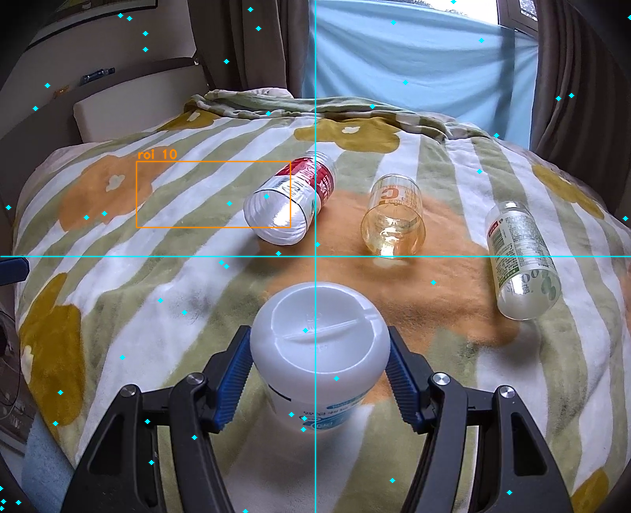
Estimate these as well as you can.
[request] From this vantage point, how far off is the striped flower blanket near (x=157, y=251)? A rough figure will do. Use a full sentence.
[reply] The camera depth at the striped flower blanket near (x=157, y=251) is 24 cm.
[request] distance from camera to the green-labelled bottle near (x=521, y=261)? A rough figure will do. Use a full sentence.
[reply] The green-labelled bottle near (x=521, y=261) lies at roughly 14 cm from the camera.
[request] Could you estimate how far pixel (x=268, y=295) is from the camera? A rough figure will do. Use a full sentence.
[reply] Looking through the camera, pixel (x=268, y=295) is about 19 cm away.
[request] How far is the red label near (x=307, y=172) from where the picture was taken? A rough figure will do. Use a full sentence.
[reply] The red label near (x=307, y=172) has a depth from the camera of 24 cm.
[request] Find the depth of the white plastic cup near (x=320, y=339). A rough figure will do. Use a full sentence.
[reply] The white plastic cup near (x=320, y=339) appears at a camera distance of 9 cm.
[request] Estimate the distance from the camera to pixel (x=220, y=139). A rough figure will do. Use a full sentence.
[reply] Looking through the camera, pixel (x=220, y=139) is about 48 cm away.
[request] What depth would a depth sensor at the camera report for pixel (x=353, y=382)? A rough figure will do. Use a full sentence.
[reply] From the viewpoint of this photo, pixel (x=353, y=382) is 8 cm away.
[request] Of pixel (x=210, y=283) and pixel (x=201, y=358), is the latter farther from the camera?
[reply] No
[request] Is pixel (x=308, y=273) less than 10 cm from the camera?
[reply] No
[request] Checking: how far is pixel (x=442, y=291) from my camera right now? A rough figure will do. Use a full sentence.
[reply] From where the picture was taken, pixel (x=442, y=291) is about 18 cm away.
